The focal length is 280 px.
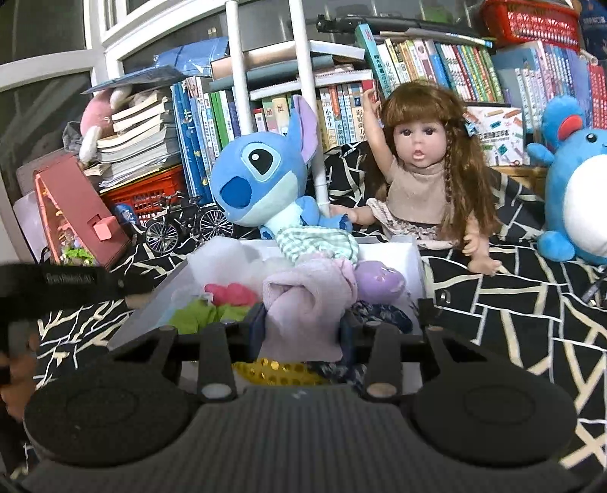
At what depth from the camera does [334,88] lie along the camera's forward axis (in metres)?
0.402

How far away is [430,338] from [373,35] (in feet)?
1.600

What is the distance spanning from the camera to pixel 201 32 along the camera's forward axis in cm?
55.1

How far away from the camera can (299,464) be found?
0.036 m

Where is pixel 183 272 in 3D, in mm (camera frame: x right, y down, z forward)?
(-159, 43, 365)

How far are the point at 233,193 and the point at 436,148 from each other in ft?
0.831

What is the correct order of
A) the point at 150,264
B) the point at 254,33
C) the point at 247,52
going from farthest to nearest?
the point at 254,33 > the point at 150,264 > the point at 247,52

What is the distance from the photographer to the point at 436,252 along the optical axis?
1.119ft

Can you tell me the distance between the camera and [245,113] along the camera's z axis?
41.7 centimetres

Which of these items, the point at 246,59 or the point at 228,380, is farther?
the point at 246,59

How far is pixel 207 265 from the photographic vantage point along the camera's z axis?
316mm

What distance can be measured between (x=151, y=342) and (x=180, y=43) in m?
0.799

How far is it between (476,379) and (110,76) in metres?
1.014

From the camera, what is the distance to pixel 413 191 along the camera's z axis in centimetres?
33.6

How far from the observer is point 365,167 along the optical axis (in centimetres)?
41.1

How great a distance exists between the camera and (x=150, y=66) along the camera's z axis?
0.612 m

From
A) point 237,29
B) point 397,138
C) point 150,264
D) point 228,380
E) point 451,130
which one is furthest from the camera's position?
point 150,264

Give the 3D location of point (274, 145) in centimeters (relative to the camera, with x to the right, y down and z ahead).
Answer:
(-3.2, -12.3, 34.6)

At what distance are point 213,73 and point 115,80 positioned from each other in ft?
0.631

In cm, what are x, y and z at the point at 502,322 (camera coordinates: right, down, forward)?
(19.8, 7.9, 21.5)

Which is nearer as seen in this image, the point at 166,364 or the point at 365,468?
the point at 365,468

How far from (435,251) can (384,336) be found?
302 mm

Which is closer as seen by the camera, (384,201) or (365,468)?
(365,468)
